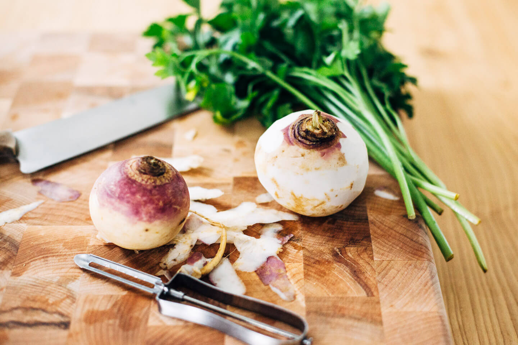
(1) Range to the purple-topped turnip near (312, 163)?
Solution: 36.8 cm
(2) Determine the distance from the purple-topped turnip near (312, 163) to the thin turnip root tail near (221, 249).
Solution: 8.5 cm
(3) Judging by the image, how wide do you think the purple-topped turnip near (312, 163) is?
Solution: 7.8 cm
(4) I'd like the distance from the camera to the purple-tinged peel strip near (56, 190).
Solution: 41.6 cm
(5) Guess how far the thin turnip root tail near (221, 249) is from the lens.
Solution: 37.0 cm
